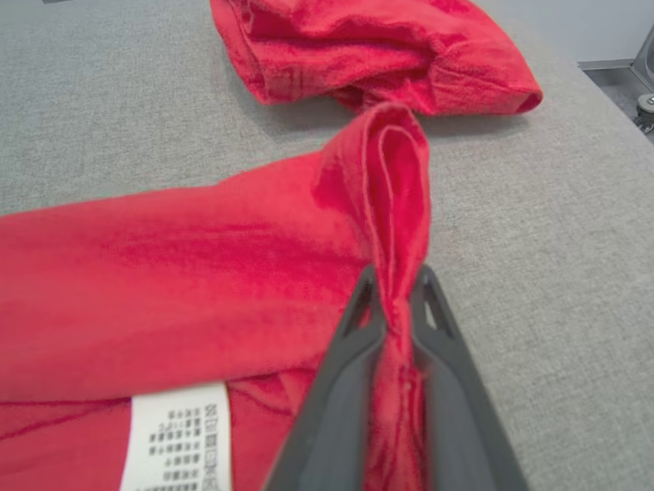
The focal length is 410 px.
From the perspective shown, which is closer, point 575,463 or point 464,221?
point 575,463

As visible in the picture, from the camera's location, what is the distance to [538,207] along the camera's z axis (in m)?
0.169

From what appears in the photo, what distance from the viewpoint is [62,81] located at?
240 mm

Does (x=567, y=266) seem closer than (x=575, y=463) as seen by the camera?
No

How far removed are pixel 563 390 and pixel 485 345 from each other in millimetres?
30

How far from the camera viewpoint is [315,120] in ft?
0.678

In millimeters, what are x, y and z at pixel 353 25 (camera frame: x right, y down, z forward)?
(12, -96, 178)

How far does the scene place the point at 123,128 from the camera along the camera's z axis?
21.2 cm

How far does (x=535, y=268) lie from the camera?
153mm

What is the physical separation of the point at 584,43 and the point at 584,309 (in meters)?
0.794

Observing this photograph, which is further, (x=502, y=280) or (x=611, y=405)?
(x=502, y=280)

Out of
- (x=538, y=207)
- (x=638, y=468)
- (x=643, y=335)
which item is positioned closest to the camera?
(x=638, y=468)

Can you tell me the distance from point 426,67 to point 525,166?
0.217ft

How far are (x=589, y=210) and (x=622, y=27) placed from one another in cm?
77.9

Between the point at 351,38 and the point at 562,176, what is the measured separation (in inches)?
4.59

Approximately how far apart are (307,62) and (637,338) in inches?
6.77

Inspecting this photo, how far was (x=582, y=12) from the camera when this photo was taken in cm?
65.2

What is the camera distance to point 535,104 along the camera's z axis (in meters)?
0.191

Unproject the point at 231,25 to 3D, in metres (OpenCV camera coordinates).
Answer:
(-0.042, -0.099, 0.193)

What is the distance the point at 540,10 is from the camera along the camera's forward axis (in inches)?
25.44

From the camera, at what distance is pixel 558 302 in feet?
0.471

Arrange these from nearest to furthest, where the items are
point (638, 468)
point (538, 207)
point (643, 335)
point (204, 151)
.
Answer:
point (638, 468) → point (643, 335) → point (538, 207) → point (204, 151)

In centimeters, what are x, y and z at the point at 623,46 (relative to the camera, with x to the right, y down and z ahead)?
(57.9, -39.7, 70.7)
